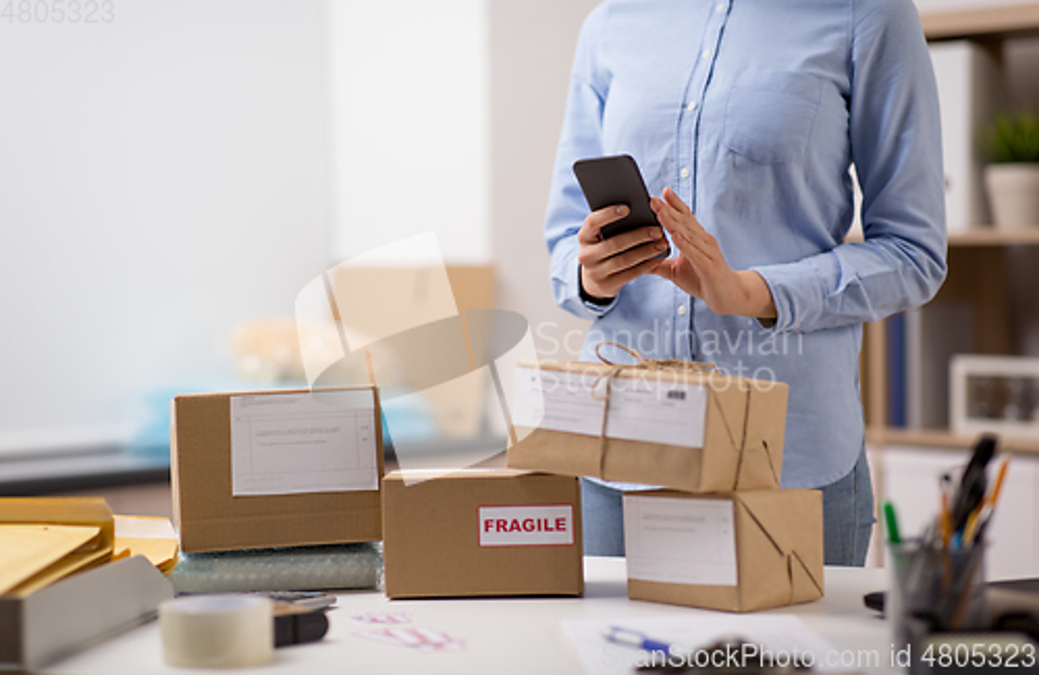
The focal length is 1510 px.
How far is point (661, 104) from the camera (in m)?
1.749
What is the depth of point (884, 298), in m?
1.661
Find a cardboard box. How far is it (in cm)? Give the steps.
Location: (649, 426)
Opposite edges: (516, 414), (782, 439)
Size in pixels = sqrt((782 - 516)^2 + (439 - 414)^2) = 267 px
Actual size ≈ 25.1 cm
Depth = focal length * actual size / size in pixels = 1510 * 25.1 / 267 = 142.0 cm
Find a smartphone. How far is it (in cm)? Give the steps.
Location: (616, 192)
Opposite edges: (591, 160), (665, 256)
Size in pixels = sqrt((665 - 591)^2 + (256 - 160)^2) = 121 px
Actual size ≈ 12.4 cm
Depth = focal length * actual size / size in pixels = 1510 * 12.4 / 121 = 154.7 cm
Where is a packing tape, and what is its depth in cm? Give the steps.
Location: (217, 632)
Opposite edges: (163, 632), (273, 632)
Size in pixels = 273 - 163 = 110 px
Actual size ≈ 9.2 cm
Depth = focal length * actual size / size in pixels = 1510 * 9.2 / 110 = 126.3 cm
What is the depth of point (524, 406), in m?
1.477
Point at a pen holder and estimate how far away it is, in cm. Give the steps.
Location: (934, 592)
Opposite edges: (900, 649), (977, 543)
Size in pixels = sqrt((977 - 900)^2 + (649 - 543)^2) = 131 px
Actual size ≈ 10.5 cm
Depth = focal length * actual size / size in pixels = 1510 * 10.5 / 131 = 121.0 cm
